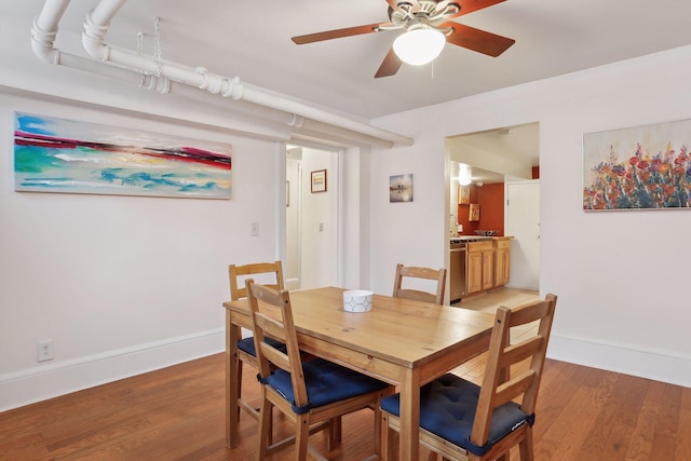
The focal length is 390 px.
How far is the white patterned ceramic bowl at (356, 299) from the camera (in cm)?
185.8
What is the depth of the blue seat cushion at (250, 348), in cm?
202.7
